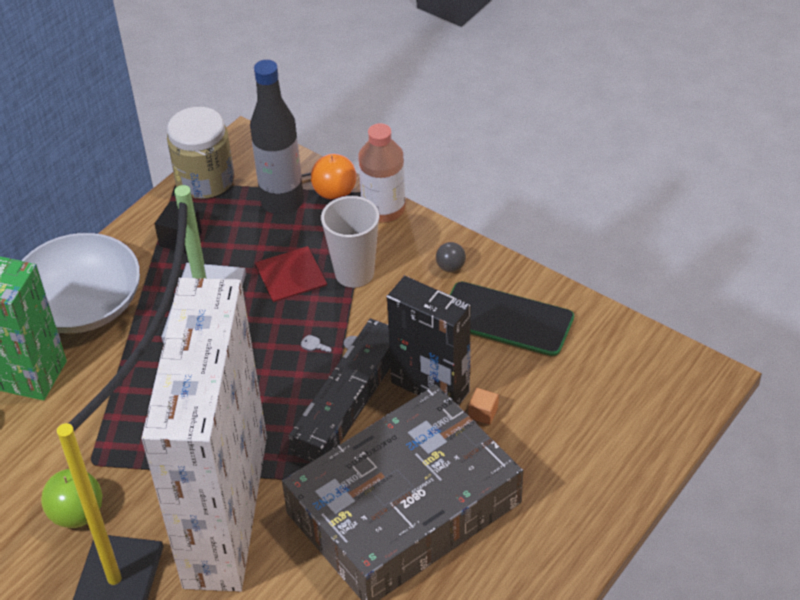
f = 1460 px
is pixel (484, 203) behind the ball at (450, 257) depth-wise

yes

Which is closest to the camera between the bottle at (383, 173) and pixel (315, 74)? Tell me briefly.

The bottle at (383, 173), by the look of it.

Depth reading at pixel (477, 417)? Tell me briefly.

The depth is 1.73 m.

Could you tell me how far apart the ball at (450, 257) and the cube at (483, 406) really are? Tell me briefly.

Just about 0.24 m.

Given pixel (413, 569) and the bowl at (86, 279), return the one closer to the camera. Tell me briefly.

The closer one is pixel (413, 569).

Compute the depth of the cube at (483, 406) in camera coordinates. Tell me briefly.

About 1.72 m.

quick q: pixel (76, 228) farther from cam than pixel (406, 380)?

yes

